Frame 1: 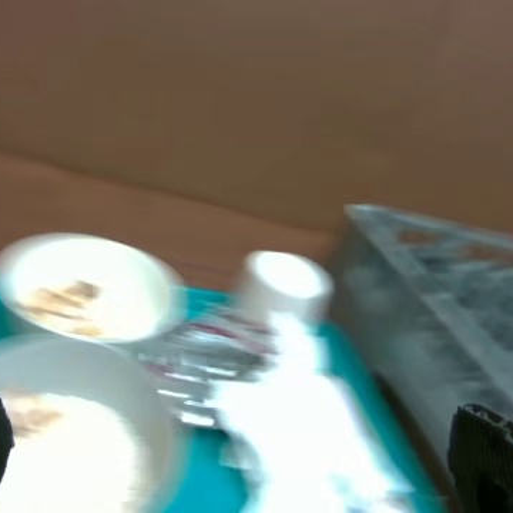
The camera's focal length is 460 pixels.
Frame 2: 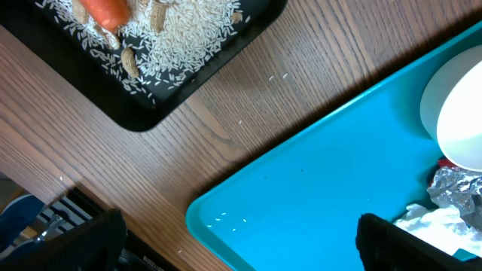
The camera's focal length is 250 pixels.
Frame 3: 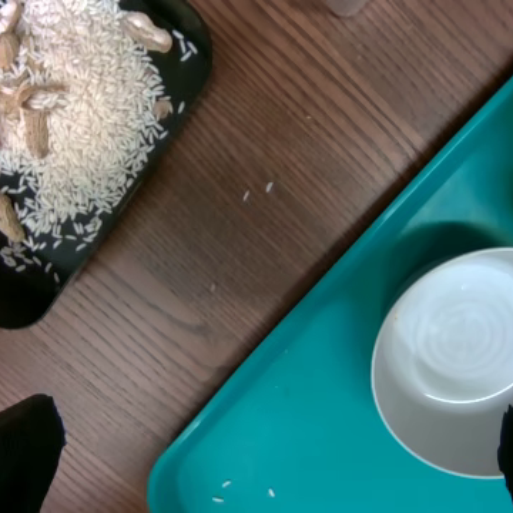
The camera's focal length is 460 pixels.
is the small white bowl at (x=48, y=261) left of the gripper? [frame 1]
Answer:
Yes.
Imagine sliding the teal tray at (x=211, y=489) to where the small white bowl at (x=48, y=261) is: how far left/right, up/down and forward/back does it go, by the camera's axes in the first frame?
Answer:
Left: 128 millimetres; up: 133 millimetres; forward: 83 millimetres.
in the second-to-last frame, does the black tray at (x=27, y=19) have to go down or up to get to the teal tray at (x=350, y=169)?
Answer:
Down.
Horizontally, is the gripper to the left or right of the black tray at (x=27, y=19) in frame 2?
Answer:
Right.
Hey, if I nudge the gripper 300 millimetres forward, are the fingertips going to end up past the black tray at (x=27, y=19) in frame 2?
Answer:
Yes.
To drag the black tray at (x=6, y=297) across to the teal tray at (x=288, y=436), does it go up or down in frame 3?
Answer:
Down.
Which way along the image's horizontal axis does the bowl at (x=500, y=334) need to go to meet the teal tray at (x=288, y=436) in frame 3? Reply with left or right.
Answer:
Left.
